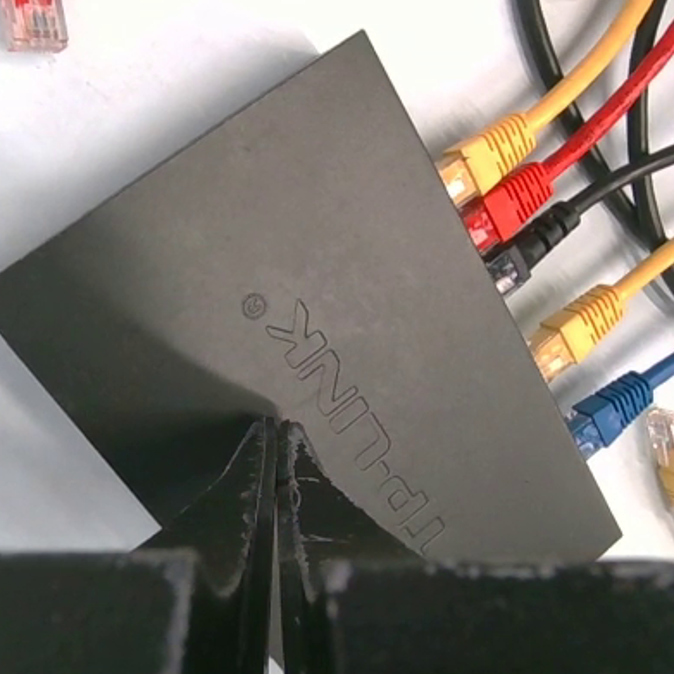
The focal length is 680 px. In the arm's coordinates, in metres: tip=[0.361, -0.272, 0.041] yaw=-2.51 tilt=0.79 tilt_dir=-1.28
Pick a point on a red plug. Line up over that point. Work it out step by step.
Red plug: pixel (502, 212)
Going straight down, the gripper lands at: (246, 416)
Gap right in the picture ≈ 0.062 m
Gap up in the picture ≈ 0.051 m
Picture right, in the arm's axes = (cos(yaw), sin(yaw)) = (cos(-2.51), sin(-2.51)) = (-0.807, -0.590)
Picture up, in the arm's axes = (-sin(yaw), cos(yaw)) = (0.590, -0.807)
Move = gap right × picture right + gap up × picture up = 0.062 × (-0.807, -0.590) + 0.051 × (0.590, -0.807) = (-0.020, -0.078) m
Target = tip + move = (0.361, -0.272) + (-0.020, -0.078) = (0.341, -0.350) m
Distance to move = √((-0.020)² + (-0.078)²) = 0.081 m
Already lined up (within 0.02 m)? 0.081 ≥ 0.02, so no
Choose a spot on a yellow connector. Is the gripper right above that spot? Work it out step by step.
Yellow connector: pixel (571, 333)
Going straight down, the gripper lands at: (246, 416)
Gap right in the picture ≈ 0.086 m
Gap up in the picture ≈ 0.020 m
Picture right, in the arm's axes = (cos(yaw), sin(yaw)) = (cos(-2.51), sin(-2.51)) = (-0.807, -0.590)
Picture up, in the arm's axes = (-sin(yaw), cos(yaw)) = (0.590, -0.807)
Move = gap right × picture right + gap up × picture up = 0.086 × (-0.807, -0.590) + 0.020 × (0.590, -0.807) = (-0.058, -0.067) m
Target = tip + move = (0.361, -0.272) + (-0.058, -0.067) = (0.303, -0.339) m
Distance to move = √((-0.058)² + (-0.067)²) = 0.089 m
Lined up (within 0.02 m)? 0.089 ≥ 0.02, so no
